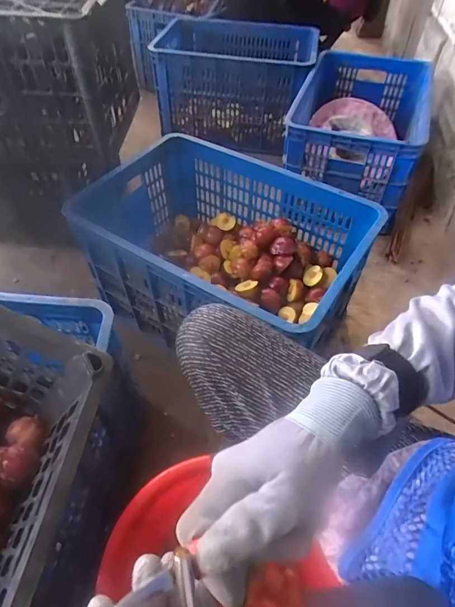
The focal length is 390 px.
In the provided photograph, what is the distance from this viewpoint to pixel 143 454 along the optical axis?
751 millimetres

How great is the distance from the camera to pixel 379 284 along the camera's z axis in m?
1.021

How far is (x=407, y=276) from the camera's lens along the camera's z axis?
104.6cm

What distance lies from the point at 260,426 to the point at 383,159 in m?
0.806

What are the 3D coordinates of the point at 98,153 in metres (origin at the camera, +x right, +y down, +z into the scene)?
(-0.300, -0.347, 0.906)

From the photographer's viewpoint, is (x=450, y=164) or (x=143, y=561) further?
(x=450, y=164)

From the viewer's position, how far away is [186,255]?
948 mm

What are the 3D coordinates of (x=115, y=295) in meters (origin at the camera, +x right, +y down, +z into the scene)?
(-0.253, -0.018, 0.882)

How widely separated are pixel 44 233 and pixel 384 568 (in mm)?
1131

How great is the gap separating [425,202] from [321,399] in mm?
1144

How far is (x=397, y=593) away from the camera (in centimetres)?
29.1

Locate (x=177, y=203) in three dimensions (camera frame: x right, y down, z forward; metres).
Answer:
(-0.129, -0.257, 1.007)

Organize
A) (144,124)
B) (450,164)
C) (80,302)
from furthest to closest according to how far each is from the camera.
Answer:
(144,124), (450,164), (80,302)

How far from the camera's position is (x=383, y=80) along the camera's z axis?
4.232 feet

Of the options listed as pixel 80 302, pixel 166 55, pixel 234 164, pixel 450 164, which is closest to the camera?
pixel 80 302

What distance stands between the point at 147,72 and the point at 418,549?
6.686ft

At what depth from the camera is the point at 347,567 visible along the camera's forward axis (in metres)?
0.330

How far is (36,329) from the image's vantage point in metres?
0.437

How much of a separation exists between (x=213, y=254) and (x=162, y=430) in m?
0.392

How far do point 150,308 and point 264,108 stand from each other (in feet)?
3.040

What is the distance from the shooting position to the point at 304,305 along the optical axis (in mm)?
818

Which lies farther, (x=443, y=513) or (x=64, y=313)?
(x=64, y=313)

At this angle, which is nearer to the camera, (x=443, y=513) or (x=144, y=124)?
(x=443, y=513)
